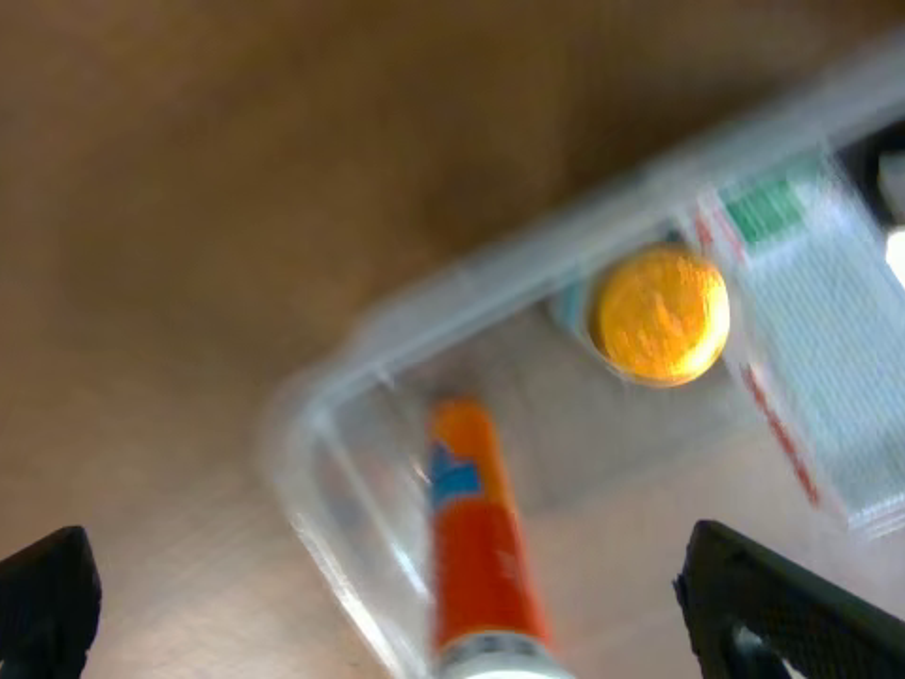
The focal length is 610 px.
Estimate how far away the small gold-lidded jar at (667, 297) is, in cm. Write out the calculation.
True size ≈ 4.2 cm
Edge pixels: (637, 380), (686, 249)
Apparent size = √((686 − 637)² + (380 − 249)²) = 140 px
Distance from the camera = focal length × true size / apparent size = 610 × 4.2 / 140 = 18.3 cm
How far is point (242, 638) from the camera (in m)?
0.28
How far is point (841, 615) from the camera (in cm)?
6.7
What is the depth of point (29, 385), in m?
0.26
